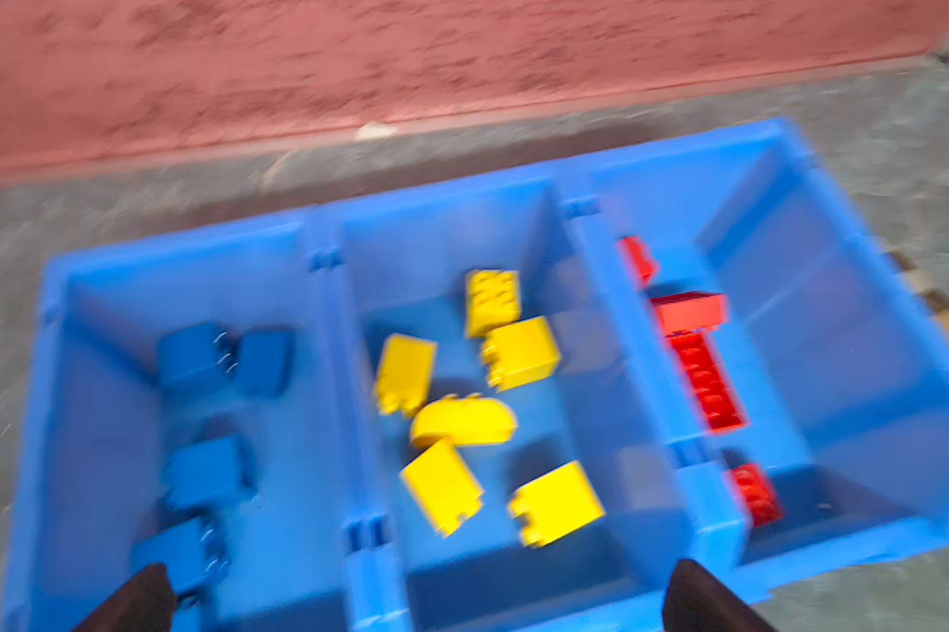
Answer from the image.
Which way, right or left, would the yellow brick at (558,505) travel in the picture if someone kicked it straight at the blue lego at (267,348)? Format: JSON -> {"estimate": "left"}
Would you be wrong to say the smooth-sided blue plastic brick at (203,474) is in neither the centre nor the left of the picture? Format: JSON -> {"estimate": "yes"}
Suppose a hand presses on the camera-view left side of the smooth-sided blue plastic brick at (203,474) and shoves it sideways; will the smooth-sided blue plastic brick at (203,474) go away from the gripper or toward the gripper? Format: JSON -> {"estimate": "toward the gripper"}
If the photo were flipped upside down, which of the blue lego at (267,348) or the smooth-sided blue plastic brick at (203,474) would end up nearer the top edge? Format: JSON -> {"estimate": "the smooth-sided blue plastic brick"}
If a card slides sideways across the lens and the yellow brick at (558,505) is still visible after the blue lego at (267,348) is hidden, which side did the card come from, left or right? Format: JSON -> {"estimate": "left"}
